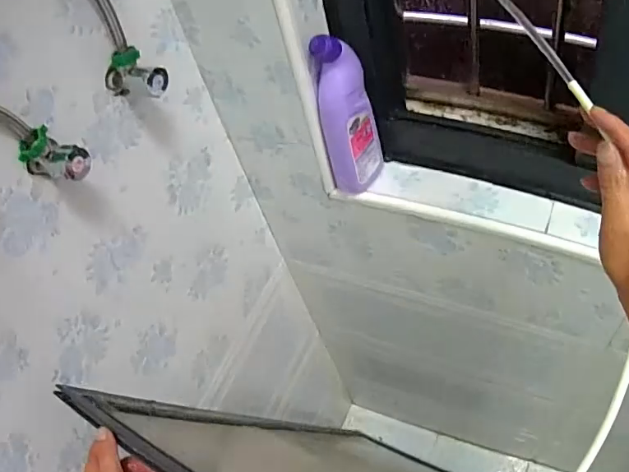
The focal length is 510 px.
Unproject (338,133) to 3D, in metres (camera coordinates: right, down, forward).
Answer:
(0.029, -0.132, 0.639)

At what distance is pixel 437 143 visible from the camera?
728 millimetres

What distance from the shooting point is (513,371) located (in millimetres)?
928

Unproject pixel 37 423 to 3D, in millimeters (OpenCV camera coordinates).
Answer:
(-343, 208, 515)

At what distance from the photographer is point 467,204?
66.4 cm

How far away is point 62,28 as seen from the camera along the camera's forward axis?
1.457 feet

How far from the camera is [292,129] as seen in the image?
66.7 centimetres

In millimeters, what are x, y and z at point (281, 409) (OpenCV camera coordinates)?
(-81, 396, 1116)

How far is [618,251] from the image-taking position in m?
0.313

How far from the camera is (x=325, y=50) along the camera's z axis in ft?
1.826

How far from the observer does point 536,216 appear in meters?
0.628

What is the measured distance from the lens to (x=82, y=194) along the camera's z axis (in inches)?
20.55
